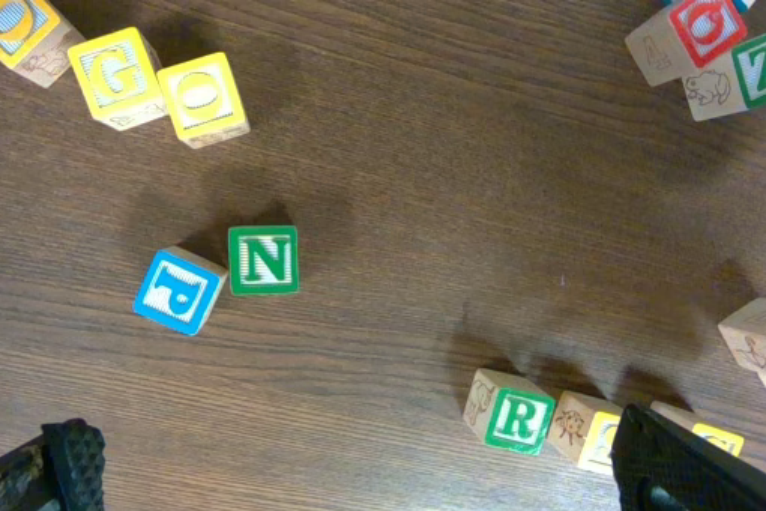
Would the green cube at pixel (263, 247) go between two walls 6 cm apart?
yes
Find the distance between the yellow cube at pixel (197, 83) and the camera. (Unit: cm) No need to be exact.
Seen from the camera, the yellow cube at pixel (197, 83) lies at a depth of 21 cm.
Need depth of the green cube at pixel (263, 247) from the camera. (Unit: cm) No need to be exact.
From the viewpoint of this photo, the green cube at pixel (263, 247) is 22 cm away.
